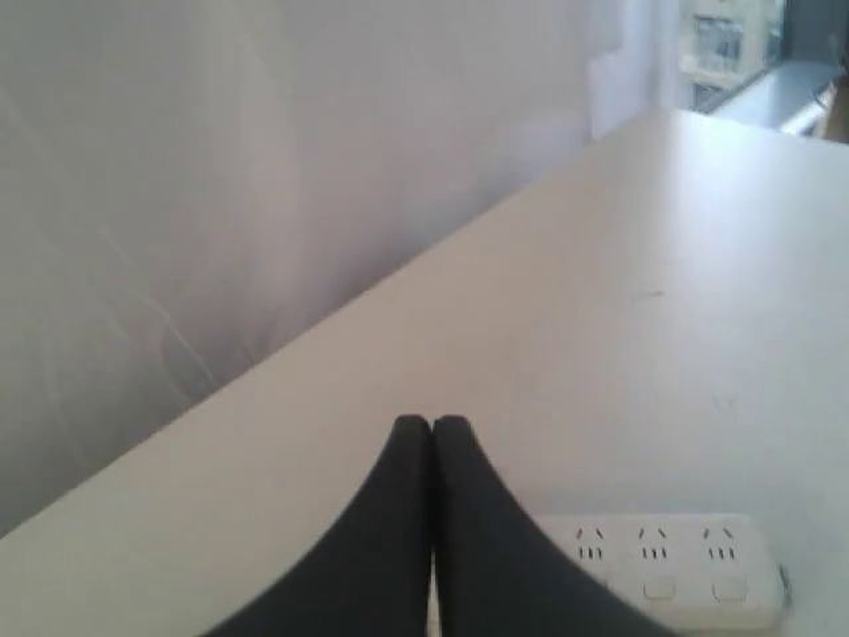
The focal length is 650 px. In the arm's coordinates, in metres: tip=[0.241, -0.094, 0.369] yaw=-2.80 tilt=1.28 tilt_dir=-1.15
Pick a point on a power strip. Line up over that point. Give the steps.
Power strip: pixel (690, 585)
Spot straight below the gripper: below the image
Gap right in the image: about 0.085 m
Gap up in the image: about 0.138 m
Image right, in the arm's axes = (cos(yaw), sin(yaw)) = (cos(-2.80), sin(-2.80)) = (-0.942, -0.335)
Image up, in the arm's axes = (-sin(yaw), cos(yaw)) = (0.335, -0.942)
Move = gap right * image right + gap up * image up = 0.085 * (-0.942, -0.335) + 0.138 * (0.335, -0.942) = (-0.034, -0.158) m
New position = tip + move = (0.241, -0.094) + (-0.034, -0.158) = (0.207, -0.252) m
Length of the move = sqrt((-0.034)^2 + (-0.158)^2) = 0.162 m
Lined up to begin with (within 0.02 m)? 0.162 >= 0.02, so no
